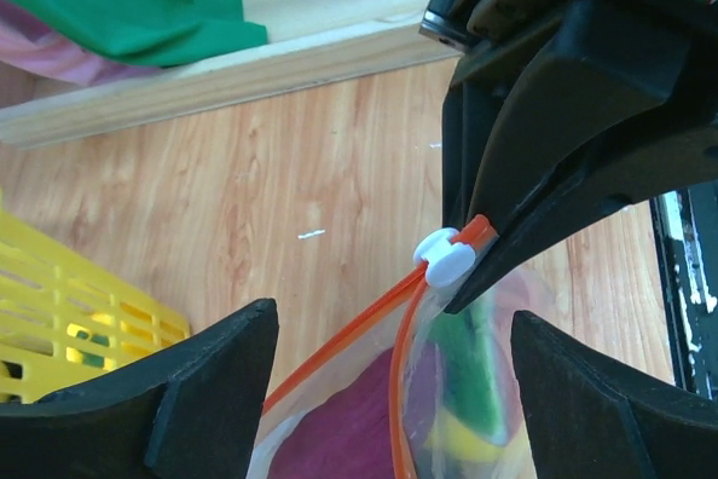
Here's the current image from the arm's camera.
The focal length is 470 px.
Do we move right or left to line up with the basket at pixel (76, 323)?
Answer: left
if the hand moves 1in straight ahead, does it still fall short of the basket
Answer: yep
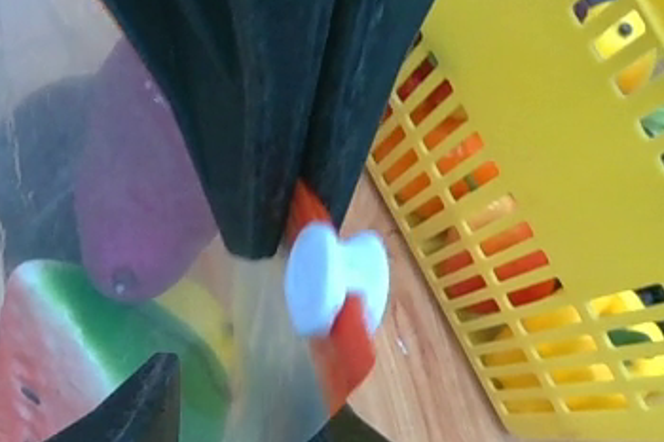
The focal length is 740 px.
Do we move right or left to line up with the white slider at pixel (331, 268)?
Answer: right
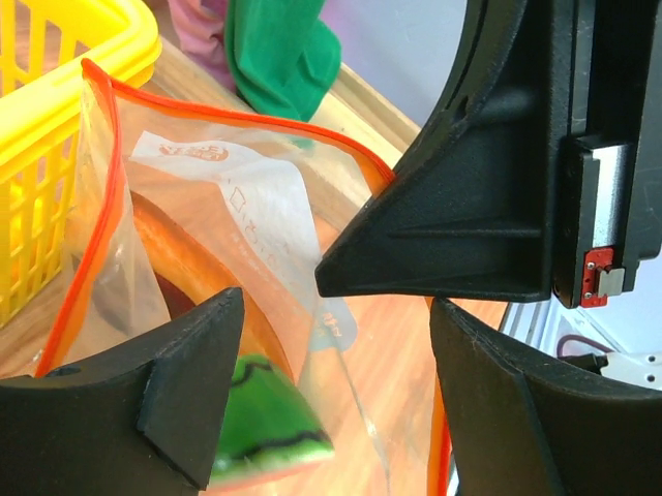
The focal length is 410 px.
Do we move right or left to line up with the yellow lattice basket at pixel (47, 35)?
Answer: left
